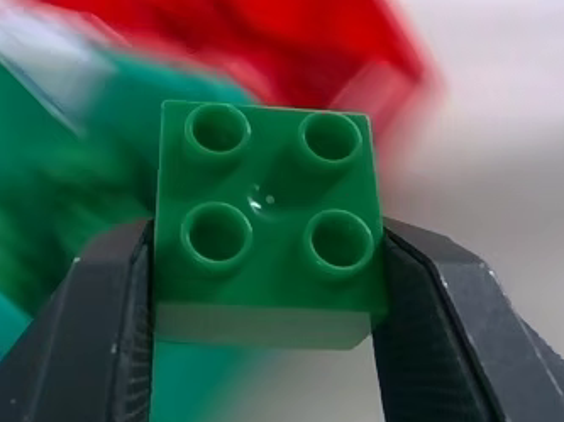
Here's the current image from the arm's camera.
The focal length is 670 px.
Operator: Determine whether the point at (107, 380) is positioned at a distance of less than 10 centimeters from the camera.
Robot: Yep
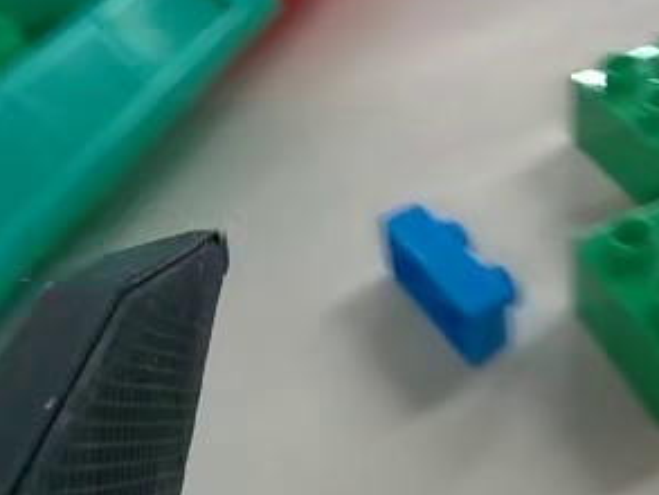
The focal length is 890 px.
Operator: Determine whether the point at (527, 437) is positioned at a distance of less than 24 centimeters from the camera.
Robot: Yep
